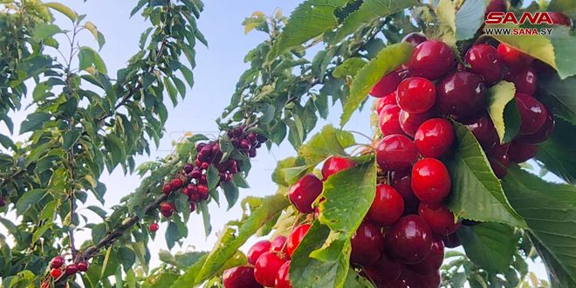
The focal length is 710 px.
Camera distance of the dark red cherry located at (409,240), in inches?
13.1 in

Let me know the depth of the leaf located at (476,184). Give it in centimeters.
33.1 cm

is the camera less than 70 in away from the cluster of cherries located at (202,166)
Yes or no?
yes

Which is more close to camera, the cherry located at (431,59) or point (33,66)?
the cherry located at (431,59)

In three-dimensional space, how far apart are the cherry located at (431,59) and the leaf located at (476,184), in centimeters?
7.3 cm

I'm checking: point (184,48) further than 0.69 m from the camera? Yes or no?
yes

